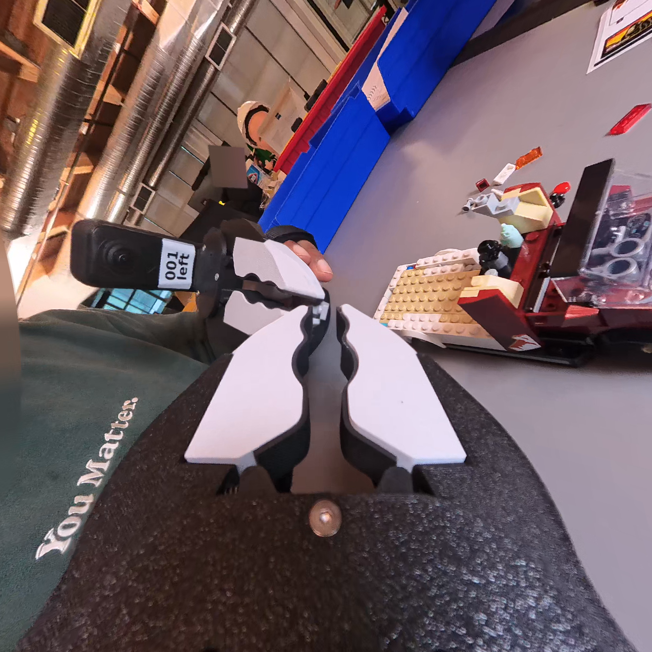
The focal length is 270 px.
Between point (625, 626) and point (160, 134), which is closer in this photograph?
point (625, 626)

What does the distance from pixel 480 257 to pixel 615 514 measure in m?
0.107

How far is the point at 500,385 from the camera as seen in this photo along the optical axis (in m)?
0.145

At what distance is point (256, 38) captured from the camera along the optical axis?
4803 mm

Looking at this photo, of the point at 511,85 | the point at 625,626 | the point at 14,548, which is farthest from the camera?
the point at 511,85

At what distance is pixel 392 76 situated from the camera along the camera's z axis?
42.3 centimetres

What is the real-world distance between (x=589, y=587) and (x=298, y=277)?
0.142m

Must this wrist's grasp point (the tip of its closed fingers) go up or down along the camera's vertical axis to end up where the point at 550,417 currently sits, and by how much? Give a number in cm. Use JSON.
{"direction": "down", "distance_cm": 4.9}

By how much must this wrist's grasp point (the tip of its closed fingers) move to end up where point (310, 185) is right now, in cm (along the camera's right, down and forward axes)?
(-2.5, -21.9, 30.0)

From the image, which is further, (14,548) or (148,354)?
(148,354)

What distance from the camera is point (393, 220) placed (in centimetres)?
33.7

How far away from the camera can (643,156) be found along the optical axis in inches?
5.81

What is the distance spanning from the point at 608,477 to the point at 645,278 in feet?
0.237

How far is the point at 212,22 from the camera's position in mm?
4220

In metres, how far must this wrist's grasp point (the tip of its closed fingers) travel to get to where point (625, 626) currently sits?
0.148

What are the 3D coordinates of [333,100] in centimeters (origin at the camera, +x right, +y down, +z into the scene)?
(1.9, -56.8, 68.8)

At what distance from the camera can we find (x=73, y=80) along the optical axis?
2.524 m

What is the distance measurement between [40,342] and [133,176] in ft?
20.466

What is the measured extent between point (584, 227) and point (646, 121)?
0.143 metres

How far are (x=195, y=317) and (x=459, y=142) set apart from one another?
42.7 centimetres

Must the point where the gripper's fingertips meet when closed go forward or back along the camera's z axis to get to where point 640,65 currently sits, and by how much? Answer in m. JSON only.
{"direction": "forward", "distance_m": 0.033}

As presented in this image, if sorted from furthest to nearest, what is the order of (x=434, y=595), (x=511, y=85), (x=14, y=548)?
(x=511, y=85) > (x=14, y=548) > (x=434, y=595)

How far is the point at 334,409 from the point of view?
0.241 metres

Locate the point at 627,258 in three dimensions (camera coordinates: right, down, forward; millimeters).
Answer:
(99, -22, 90)

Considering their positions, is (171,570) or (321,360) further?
(321,360)

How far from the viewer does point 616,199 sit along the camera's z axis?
10.1 cm

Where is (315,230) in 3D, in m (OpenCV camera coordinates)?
(-0.018, -0.160, 0.461)
